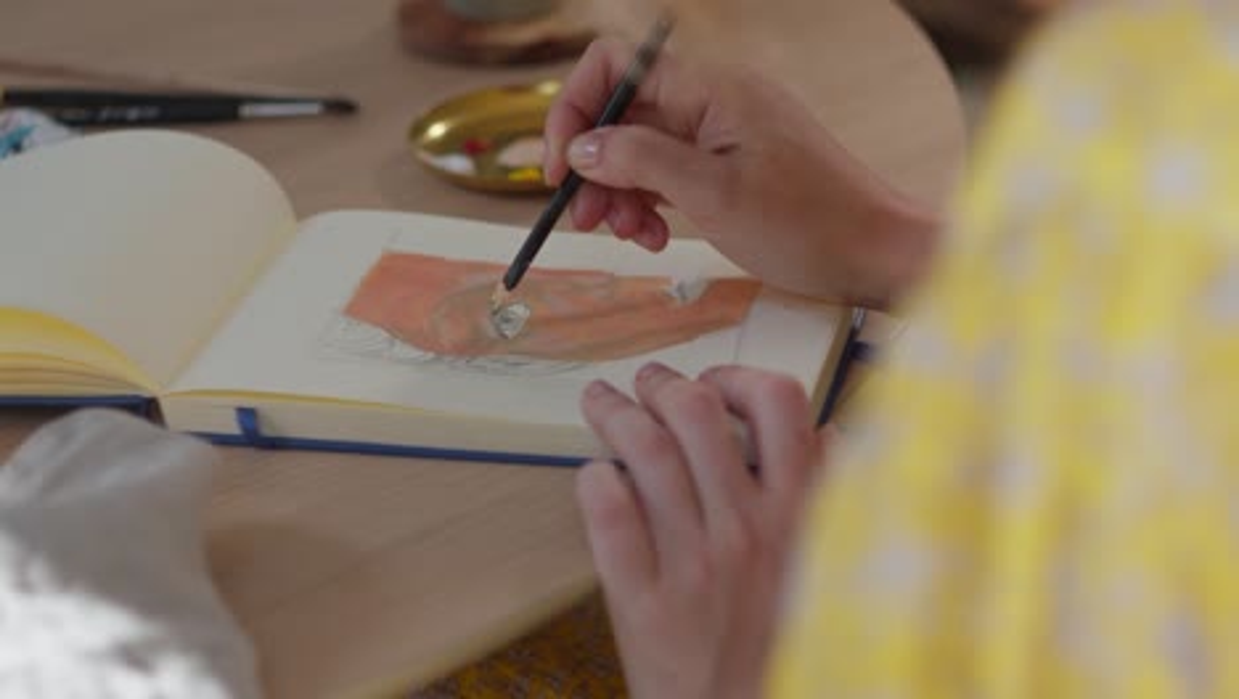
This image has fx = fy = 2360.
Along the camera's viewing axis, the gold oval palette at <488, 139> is 915 millimeters out.
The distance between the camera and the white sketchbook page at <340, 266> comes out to 804 millimeters.
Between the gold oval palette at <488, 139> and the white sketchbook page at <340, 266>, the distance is 130 millimeters.
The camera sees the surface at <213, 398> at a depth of 735 millimeters.
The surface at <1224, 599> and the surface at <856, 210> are 321 millimeters apart.
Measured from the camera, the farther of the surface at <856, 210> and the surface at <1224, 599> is the surface at <856, 210>.
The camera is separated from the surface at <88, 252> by 769 millimeters.
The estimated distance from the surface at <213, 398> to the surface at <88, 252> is 74 millimeters.
